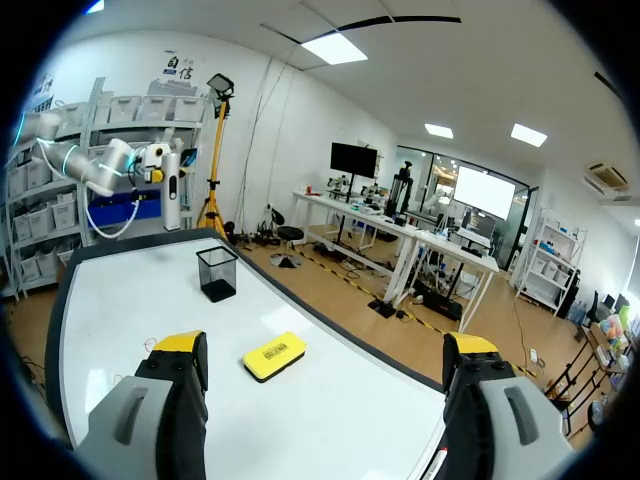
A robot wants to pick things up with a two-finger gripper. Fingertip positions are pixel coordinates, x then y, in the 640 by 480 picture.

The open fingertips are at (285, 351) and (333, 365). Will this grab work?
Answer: No

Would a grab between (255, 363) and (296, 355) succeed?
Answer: No

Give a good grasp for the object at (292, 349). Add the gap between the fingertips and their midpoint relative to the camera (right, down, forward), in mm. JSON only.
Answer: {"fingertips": [[264, 343], [290, 378]], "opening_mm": 87, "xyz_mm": [-83, 195, 312]}

